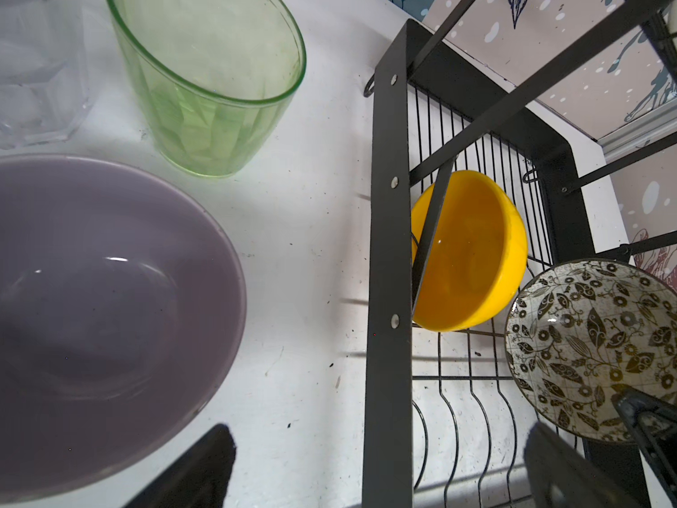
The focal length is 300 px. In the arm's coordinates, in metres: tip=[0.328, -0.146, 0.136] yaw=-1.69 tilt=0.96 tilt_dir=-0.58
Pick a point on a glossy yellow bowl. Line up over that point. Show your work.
Glossy yellow bowl: at (470, 252)
Spot straight below the gripper: (267, 411)
Error right in the picture ≈ 0.121 m
Error up in the picture ≈ 0.103 m
Picture right, in the arm's axes = (cos(yaw), sin(yaw)) = (cos(-1.69), sin(-1.69)) = (-0.119, -0.993)
Picture up, in the arm's axes = (-sin(yaw), cos(yaw)) = (0.993, -0.119)
Move = error right × picture right + error up × picture up = 0.121 × (-0.119, -0.993) + 0.103 × (0.993, -0.119) = (0.088, -0.132) m
Goal = tip + move = (0.328, -0.146) + (0.088, -0.132) = (0.416, -0.278) m
Length of the move = √(0.088² + (-0.132)²) = 0.159 m
Lined up before moving (within 0.02 m)? 0.159 ≥ 0.02, so no
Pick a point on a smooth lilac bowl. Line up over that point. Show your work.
Smooth lilac bowl: at (78, 317)
Spot straight below the gripper: (267, 411)
Error right in the picture ≈ -0.098 m
Error up in the picture ≈ 0.043 m
Picture right, in the arm's axes = (cos(yaw), sin(yaw)) = (cos(-1.69), sin(-1.69)) = (-0.119, -0.993)
Picture up, in the arm's axes = (-sin(yaw), cos(yaw)) = (0.993, -0.119)
Move = error right × picture right + error up × picture up = -0.098 × (-0.119, -0.993) + 0.043 × (0.993, -0.119) = (0.054, 0.092) m
Goal = tip + move = (0.328, -0.146) + (0.054, 0.092) = (0.382, -0.054) m
Length of the move = √(0.054² + 0.092²) = 0.107 m
Lined up before moving (within 0.02 m)? 0.107 ≥ 0.02, so no
